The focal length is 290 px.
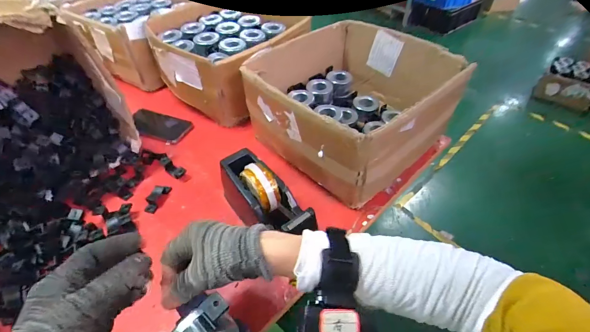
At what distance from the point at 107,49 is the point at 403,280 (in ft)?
3.015

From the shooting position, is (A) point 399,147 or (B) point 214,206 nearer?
(A) point 399,147

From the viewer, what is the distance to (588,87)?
55.20 inches

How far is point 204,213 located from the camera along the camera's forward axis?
54.7 cm

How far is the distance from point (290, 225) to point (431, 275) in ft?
0.643

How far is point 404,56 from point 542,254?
0.927m

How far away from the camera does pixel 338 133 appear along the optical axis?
41.7 centimetres

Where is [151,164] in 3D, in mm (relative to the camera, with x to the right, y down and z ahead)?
(-306, -2, 623)

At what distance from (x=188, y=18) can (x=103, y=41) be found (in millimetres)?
244

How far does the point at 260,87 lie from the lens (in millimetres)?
509

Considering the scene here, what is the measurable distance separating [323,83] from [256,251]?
488 mm

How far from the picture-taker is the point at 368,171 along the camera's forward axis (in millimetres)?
455

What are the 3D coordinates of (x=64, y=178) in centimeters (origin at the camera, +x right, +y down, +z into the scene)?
(-45.4, 2.5, 57.4)

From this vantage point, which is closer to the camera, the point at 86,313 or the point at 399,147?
the point at 86,313

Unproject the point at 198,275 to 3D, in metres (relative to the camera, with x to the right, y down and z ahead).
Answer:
(-0.089, 0.101, 0.270)

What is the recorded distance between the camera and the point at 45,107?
564 mm

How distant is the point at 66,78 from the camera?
585 mm

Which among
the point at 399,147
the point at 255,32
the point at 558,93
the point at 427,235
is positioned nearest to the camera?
the point at 399,147

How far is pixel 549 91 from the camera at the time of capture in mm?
1651

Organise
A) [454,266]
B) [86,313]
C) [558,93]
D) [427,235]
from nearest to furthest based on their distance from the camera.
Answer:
[86,313] → [454,266] → [427,235] → [558,93]

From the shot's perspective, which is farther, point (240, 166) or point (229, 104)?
point (229, 104)

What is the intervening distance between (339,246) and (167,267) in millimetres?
178

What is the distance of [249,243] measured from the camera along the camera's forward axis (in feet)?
0.891
